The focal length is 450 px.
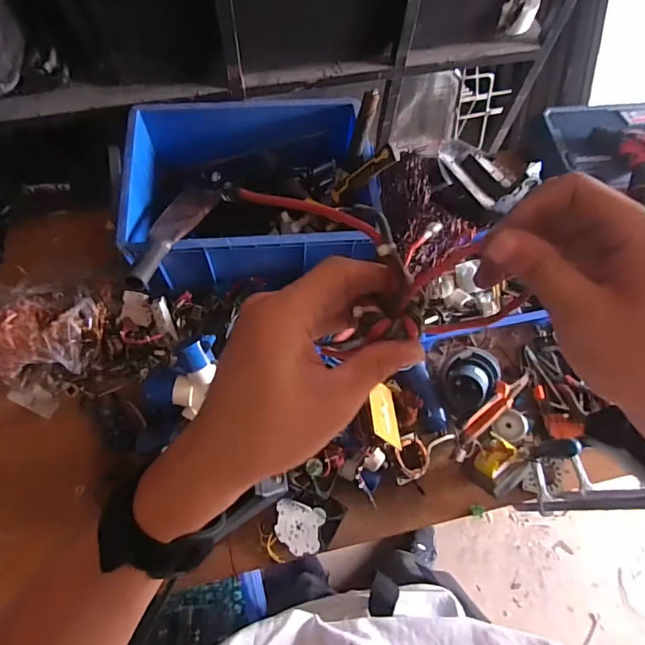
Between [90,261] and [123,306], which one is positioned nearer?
[123,306]

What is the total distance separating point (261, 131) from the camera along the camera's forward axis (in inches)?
40.07

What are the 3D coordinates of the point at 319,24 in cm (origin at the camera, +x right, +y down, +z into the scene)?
(-0.6, -60.2, 90.8)

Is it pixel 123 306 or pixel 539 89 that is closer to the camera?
pixel 123 306

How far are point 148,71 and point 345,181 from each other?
465 mm

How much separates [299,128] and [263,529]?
833 mm

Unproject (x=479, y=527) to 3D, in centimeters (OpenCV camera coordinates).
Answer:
(52.1, 67.9, 148.6)

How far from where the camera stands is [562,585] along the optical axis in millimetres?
1452

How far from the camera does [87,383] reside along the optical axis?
870 mm

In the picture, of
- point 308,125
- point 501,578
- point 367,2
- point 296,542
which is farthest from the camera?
point 501,578

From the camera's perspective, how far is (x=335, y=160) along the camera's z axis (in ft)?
3.571

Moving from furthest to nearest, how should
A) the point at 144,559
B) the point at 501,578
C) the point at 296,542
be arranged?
the point at 501,578 > the point at 296,542 > the point at 144,559

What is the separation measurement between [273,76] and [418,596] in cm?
99.3

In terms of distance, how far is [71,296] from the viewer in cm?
91.7

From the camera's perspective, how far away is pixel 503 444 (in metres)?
0.812

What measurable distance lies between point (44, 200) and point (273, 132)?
0.876 m

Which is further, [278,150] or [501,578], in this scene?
[501,578]

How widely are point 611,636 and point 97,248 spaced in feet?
6.117

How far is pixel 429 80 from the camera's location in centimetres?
140.6

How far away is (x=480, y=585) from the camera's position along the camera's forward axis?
1400 mm

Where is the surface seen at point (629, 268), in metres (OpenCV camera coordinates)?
(0.131, -0.023, 0.192)

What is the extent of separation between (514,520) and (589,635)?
1.243ft

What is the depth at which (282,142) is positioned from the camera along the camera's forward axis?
102.1cm
